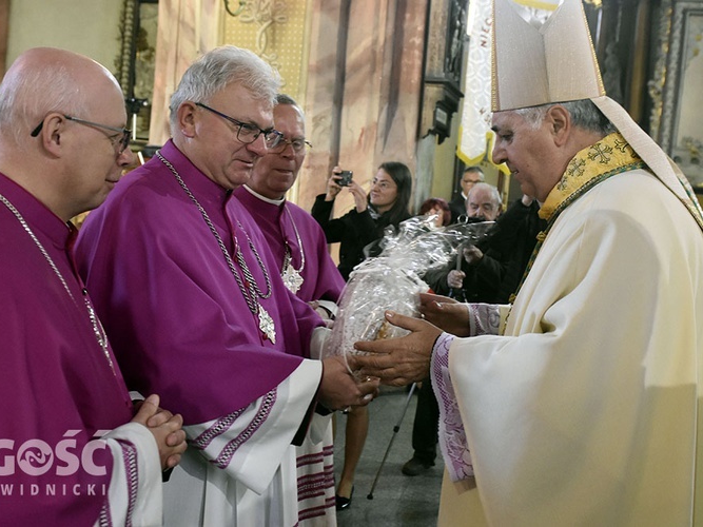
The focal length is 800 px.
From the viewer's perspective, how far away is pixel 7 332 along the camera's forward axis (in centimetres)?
141

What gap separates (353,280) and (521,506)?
76 centimetres

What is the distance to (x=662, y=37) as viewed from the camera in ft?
42.0

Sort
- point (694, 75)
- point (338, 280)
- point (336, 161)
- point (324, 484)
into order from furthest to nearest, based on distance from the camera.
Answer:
point (694, 75) → point (336, 161) → point (338, 280) → point (324, 484)

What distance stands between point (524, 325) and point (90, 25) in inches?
331

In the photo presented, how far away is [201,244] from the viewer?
2180mm

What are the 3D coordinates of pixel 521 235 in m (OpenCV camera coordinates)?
(1.00, -0.16, 4.72)

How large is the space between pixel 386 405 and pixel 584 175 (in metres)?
5.25

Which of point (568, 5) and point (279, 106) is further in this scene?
point (279, 106)

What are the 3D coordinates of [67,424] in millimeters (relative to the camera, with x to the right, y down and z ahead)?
(-523, 296, 1464)

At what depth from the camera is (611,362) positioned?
6.16ft

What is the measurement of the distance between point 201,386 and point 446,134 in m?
7.02

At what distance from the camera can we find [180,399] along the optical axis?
6.49 feet

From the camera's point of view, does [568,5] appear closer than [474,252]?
Yes

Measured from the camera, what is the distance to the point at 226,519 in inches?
86.0

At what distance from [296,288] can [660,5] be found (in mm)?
11584

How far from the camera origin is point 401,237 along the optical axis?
244cm

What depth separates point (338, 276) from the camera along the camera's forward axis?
3.88 m

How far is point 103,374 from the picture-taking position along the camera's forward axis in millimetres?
1674

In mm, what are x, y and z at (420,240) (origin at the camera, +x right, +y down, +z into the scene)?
(204, -67, 2380)

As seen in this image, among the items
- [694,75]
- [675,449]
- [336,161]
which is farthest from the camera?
[694,75]

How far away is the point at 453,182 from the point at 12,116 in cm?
1105
